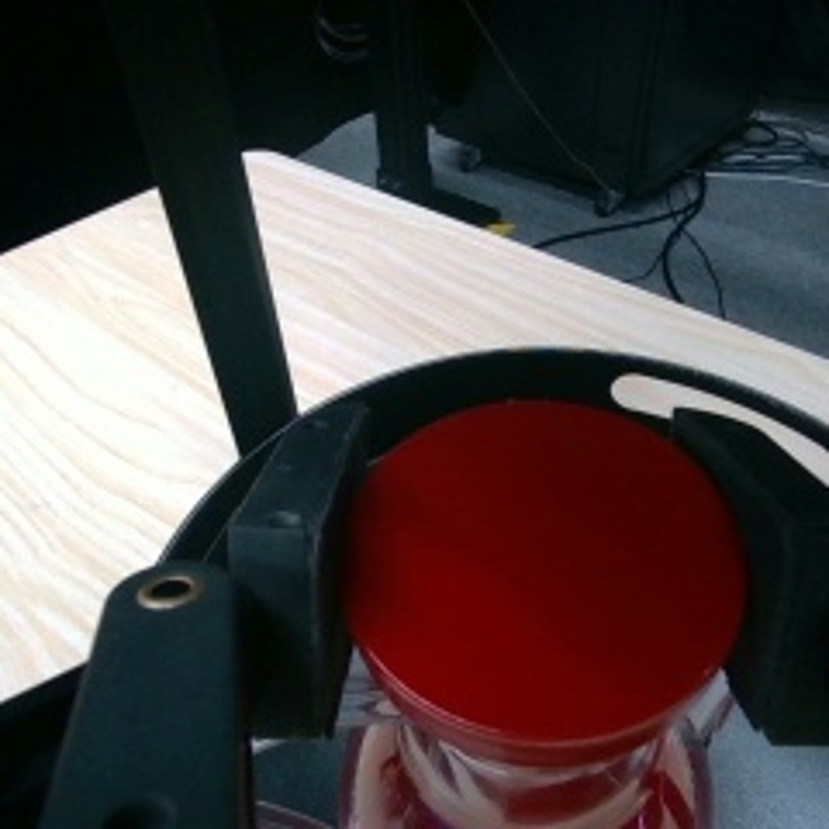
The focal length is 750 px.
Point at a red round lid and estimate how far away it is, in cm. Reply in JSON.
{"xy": [547, 578], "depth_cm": 7.7}
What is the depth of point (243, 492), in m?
0.26
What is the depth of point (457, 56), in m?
1.76
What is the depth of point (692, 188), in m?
1.83
